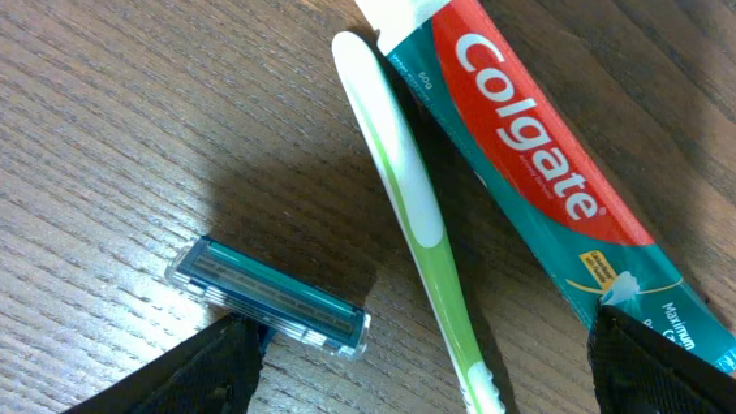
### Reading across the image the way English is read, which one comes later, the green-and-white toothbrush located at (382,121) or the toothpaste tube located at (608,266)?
the toothpaste tube

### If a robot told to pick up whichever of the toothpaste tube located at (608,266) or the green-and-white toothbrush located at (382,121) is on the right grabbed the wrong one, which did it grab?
the green-and-white toothbrush

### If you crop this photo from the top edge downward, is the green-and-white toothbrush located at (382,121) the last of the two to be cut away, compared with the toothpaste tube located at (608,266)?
no

